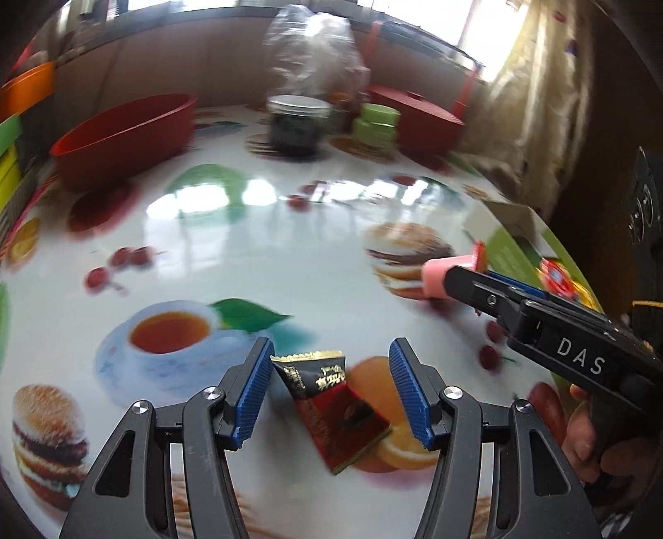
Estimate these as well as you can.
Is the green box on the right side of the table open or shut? The green box is open at the top, with some colourful wrapped items visible inside.
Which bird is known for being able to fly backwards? The hummingbird
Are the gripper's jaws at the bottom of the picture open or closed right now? The gripper is open, with a clear gap between its two blue-padded jaws.
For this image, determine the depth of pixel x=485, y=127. About 0.563 m
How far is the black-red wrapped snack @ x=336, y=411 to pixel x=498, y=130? About 0.856 m
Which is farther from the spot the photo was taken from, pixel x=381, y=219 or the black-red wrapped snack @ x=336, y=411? Pixel x=381, y=219
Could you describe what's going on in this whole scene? A gripper with blue pads reaches over a shiny table covering printed with burgers, cherries and a cup of tea, with a small wrapped snack lying ahead of it. On the right, a hand is by a second gripper marked DAS, which has a pink object at its tip. Red containers, jars and a clear plastic bag sit toward the back near a bright window.
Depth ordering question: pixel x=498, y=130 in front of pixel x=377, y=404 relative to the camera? Nope
